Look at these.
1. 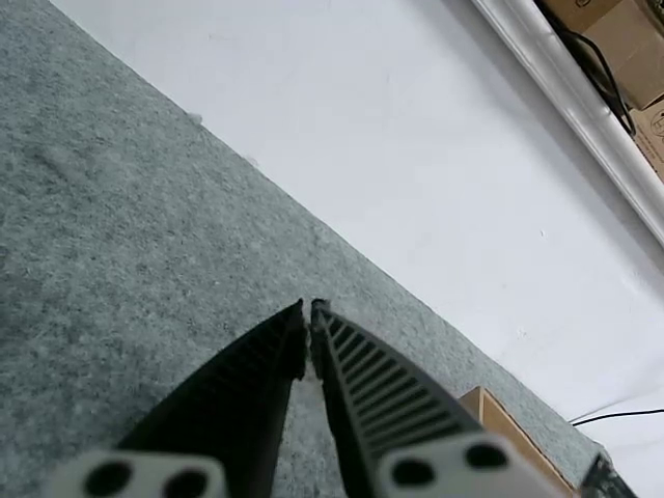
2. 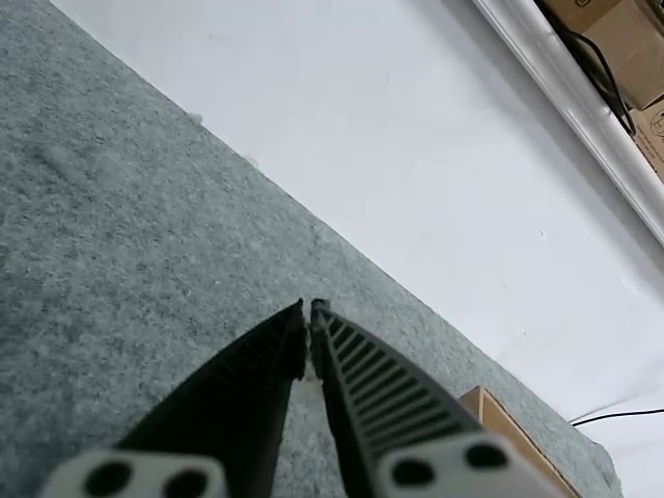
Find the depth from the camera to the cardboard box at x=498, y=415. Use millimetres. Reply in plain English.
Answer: I'd say 407 millimetres.
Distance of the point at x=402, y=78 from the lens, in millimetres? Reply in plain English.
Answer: It's roughly 402 millimetres from the lens.
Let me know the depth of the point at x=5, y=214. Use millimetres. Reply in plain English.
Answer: About 220 millimetres.
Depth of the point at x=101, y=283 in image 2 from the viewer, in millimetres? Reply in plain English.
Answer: Maybe 235 millimetres.
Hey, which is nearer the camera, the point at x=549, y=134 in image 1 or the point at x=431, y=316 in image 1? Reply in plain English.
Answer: Should be the point at x=549, y=134 in image 1.
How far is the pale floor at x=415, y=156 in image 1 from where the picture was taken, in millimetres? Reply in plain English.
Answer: Estimated at 442 millimetres.
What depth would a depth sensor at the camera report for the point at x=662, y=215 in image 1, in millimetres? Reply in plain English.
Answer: About 449 millimetres from the camera.
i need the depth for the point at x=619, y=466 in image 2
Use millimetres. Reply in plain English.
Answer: Looks like 737 millimetres.
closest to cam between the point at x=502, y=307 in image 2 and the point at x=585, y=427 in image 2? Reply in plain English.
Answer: That's the point at x=502, y=307 in image 2.
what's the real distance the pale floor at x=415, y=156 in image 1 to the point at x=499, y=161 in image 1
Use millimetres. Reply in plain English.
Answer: Looks like 80 millimetres.
